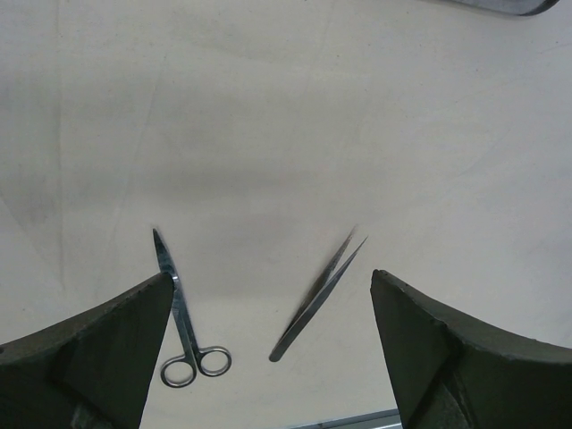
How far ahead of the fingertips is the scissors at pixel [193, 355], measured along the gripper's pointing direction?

0.019 metres or so.

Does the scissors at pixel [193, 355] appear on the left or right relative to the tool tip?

The scissors at pixel [193, 355]? left.

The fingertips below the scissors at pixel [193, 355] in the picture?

No.

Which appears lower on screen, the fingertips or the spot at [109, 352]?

In the photo, the spot at [109, 352] appears lower than the fingertips.

